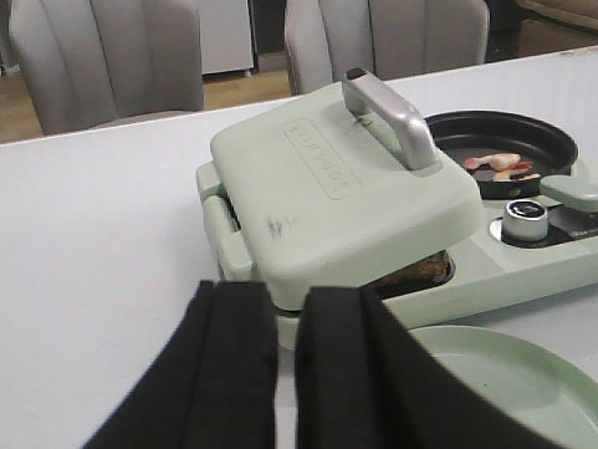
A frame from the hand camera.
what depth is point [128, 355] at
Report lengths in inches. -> 19.1 inches
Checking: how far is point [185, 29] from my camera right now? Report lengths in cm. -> 162.8 centimeters
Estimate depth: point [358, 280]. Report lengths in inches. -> 16.4 inches
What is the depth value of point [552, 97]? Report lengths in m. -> 0.894 meters
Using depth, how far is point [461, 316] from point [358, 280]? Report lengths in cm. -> 10.1 centimeters
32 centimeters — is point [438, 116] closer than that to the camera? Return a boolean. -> false
